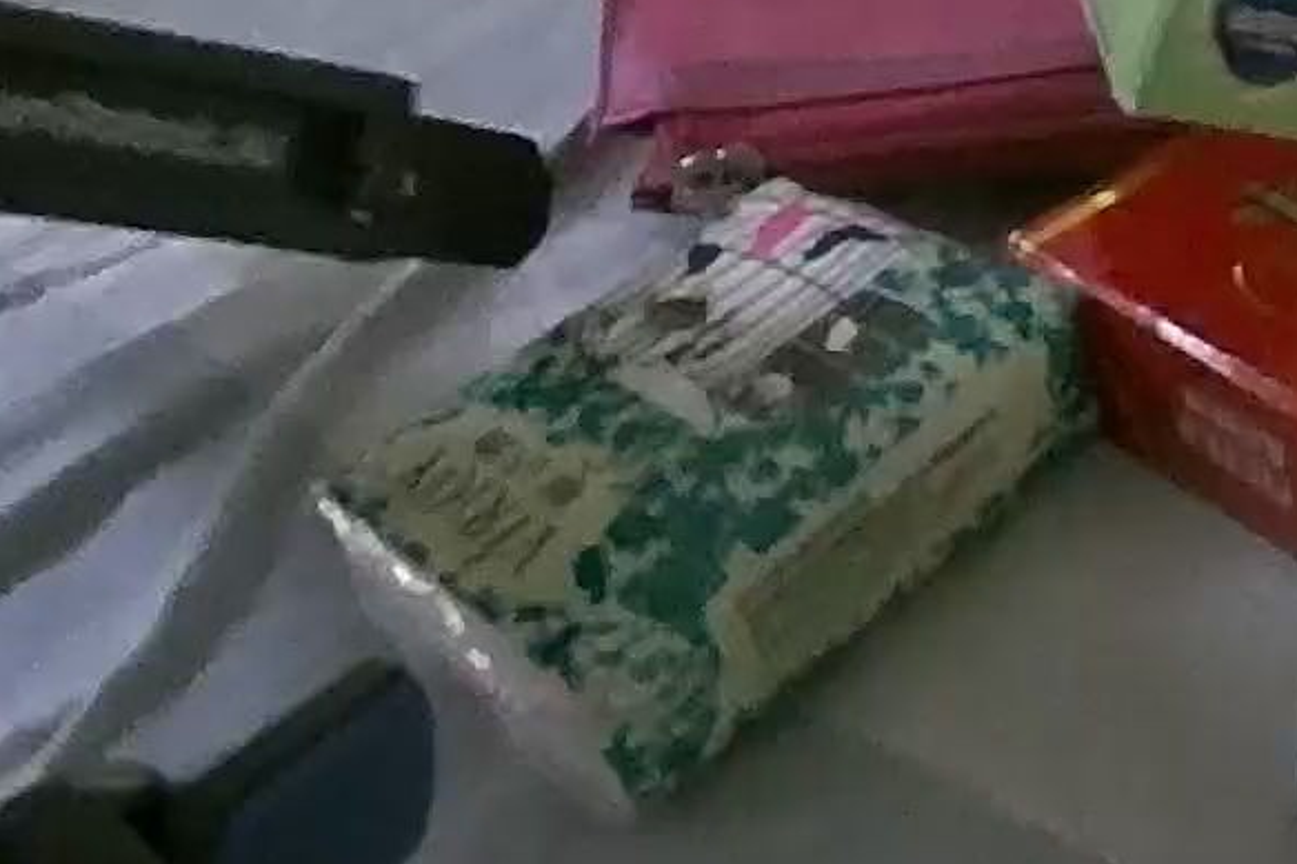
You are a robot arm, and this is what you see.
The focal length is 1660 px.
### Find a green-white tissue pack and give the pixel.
(718,487)

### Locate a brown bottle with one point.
I can't spot any brown bottle.

